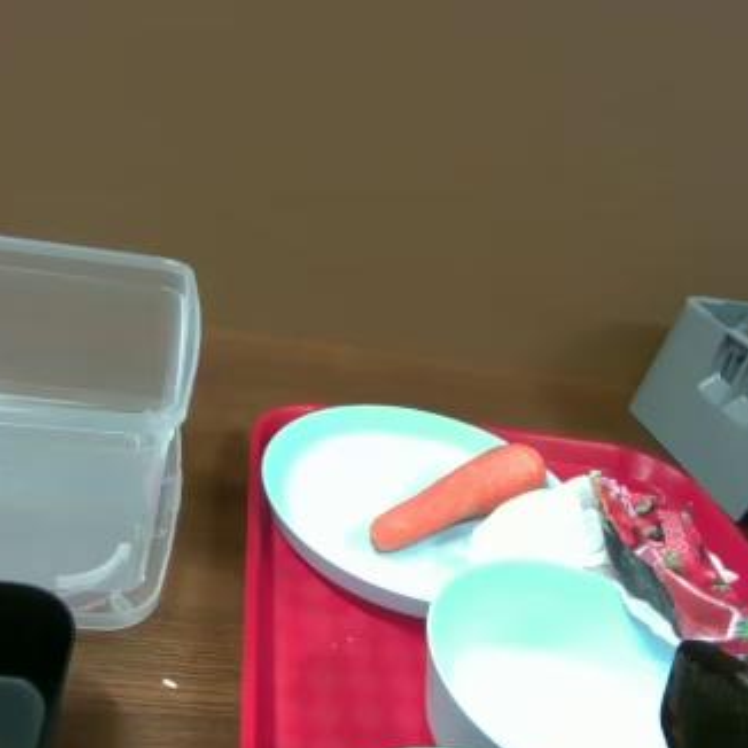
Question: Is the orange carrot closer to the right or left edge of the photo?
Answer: Right.

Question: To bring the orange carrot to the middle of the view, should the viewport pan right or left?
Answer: Right.

